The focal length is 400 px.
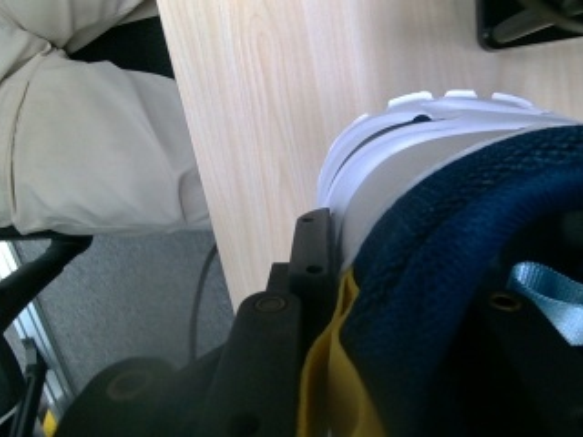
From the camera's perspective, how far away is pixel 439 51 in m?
0.288

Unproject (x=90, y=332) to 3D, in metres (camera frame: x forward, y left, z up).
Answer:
(1.210, 0.585, -0.333)

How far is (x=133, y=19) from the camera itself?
1.632 feet

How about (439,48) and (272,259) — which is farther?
(272,259)

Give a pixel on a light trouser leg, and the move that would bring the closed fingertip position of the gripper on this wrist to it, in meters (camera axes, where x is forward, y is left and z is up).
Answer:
(61, 117), offset (0.308, 0.250, 0.109)

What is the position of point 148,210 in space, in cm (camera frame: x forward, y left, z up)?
(42.8, 14.8, 0.9)

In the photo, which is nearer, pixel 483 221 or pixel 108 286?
pixel 483 221

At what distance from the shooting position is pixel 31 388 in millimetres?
1162

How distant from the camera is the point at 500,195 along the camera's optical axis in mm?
69

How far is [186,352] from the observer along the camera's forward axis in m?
1.184

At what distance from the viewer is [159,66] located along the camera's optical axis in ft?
1.665

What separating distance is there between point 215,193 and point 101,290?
3.191ft

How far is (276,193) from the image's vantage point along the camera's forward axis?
0.335m

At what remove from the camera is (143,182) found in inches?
16.40

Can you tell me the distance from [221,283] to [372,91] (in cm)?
88.6

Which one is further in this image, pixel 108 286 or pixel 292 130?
pixel 108 286

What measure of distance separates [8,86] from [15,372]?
279mm

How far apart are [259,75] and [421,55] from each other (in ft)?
0.410
